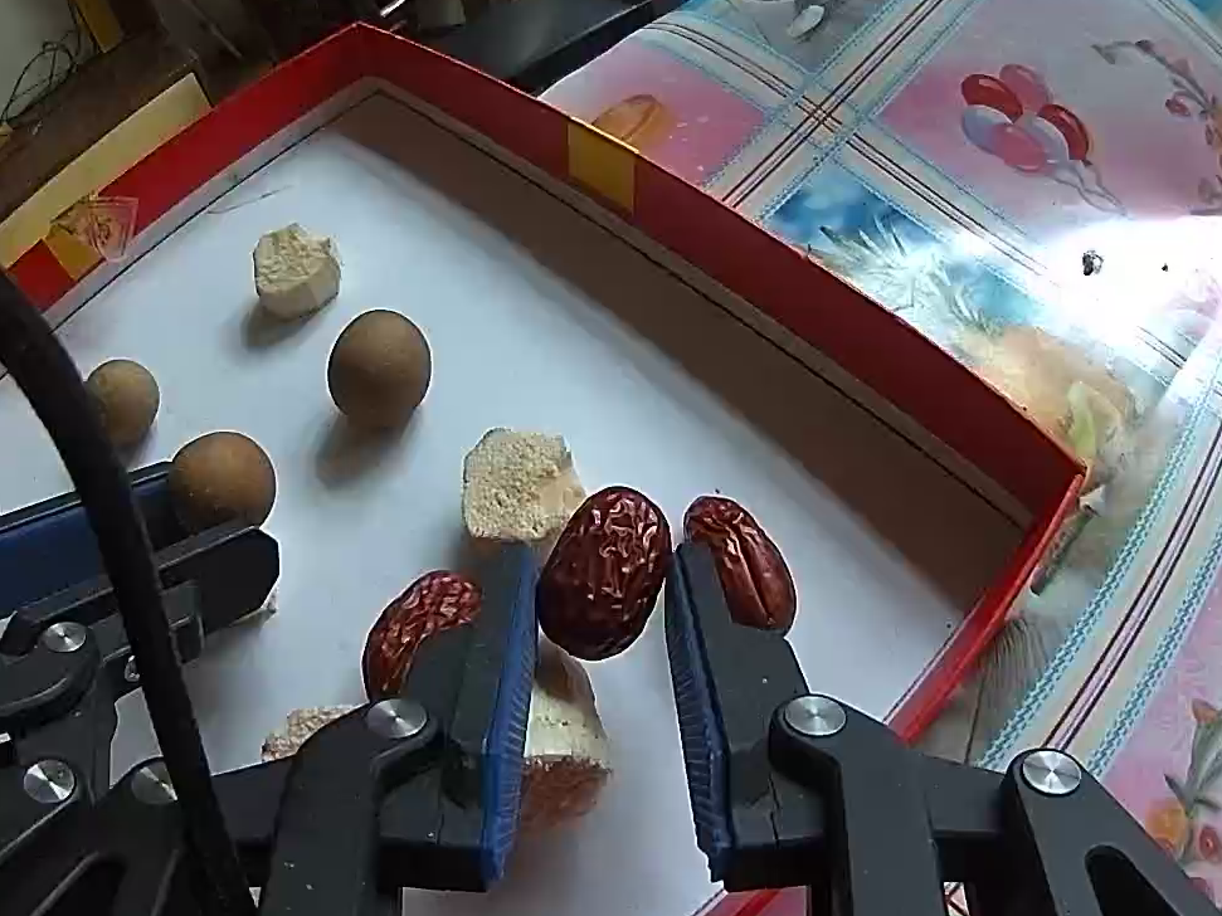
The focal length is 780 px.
Suppose the image is rotated 180 degrees. Which of the small brown round fruit at <381, 363> or the wrinkled red date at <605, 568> would end up nearer the bottom edge? The small brown round fruit
If someone at the camera is told to take the rightmost of the two, which do they pick, the wrinkled red date or the small brown round fruit at <381, 363>? The wrinkled red date
Which side of the wrinkled red date, right or left from the camera's view, can a gripper come in from sideways with no risk of bumping the small brown round fruit at <381, 363>? Right
To bring the bright patterned cloth at <1123, 96> to the middle of the view, should the image content be dragged left or right? Left
Would the part of the bright patterned cloth at <1123, 96> be in the half of this photo touching the neighbouring image if the neighbour went on the right? Yes
